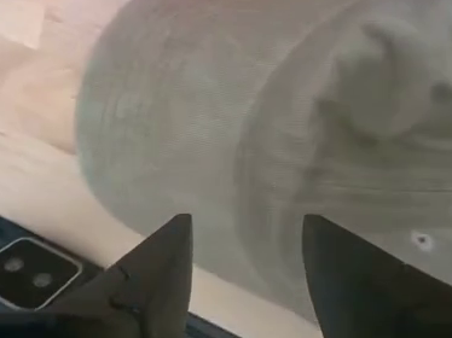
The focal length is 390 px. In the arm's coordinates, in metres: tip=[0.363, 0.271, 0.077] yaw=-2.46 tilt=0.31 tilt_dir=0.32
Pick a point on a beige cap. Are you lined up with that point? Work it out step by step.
Beige cap: pixel (351, 102)
Spot straight below the gripper: (264, 206)
Offset right in the image ≈ 0.025 m
Offset up in the image ≈ 0.034 m
Image right, in the arm's axes = (cos(yaw), sin(yaw)) = (cos(-2.46), sin(-2.46)) = (-0.777, -0.630)
Image up, in the arm's axes = (-sin(yaw), cos(yaw)) = (0.630, -0.777)
Move = offset right × image right + offset up × image up = 0.025 × (-0.777, -0.630) + 0.034 × (0.630, -0.777) = (0.002, -0.042) m
Target = tip + move = (0.363, 0.271) + (0.002, -0.042) = (0.365, 0.229) m
Length of the move = √(0.002² + (-0.042)²) = 0.042 m
Lined up (within 0.02 m)? 0.042 ≥ 0.02, so no
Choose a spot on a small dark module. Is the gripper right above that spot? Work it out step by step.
Small dark module: pixel (24, 269)
Spot straight below the gripper: (264, 206)
Offset right in the image ≈ -0.126 m
Offset up in the image ≈ -0.059 m
Image right, in the arm's axes = (cos(yaw), sin(yaw)) = (cos(-2.46), sin(-2.46)) = (-0.777, -0.630)
Image up, in the arm's axes = (-sin(yaw), cos(yaw)) = (0.630, -0.777)
Move = offset right × image right + offset up × image up = -0.126 × (-0.777, -0.630) + (-0.059) × (0.630, -0.777) = (0.061, 0.125) m
Target = tip + move = (0.363, 0.271) + (0.061, 0.125) = (0.424, 0.396) m
Length of the move = √(0.061² + 0.125²) = 0.139 m
Lined up (within 0.02 m)? 0.139 ≥ 0.02, so no
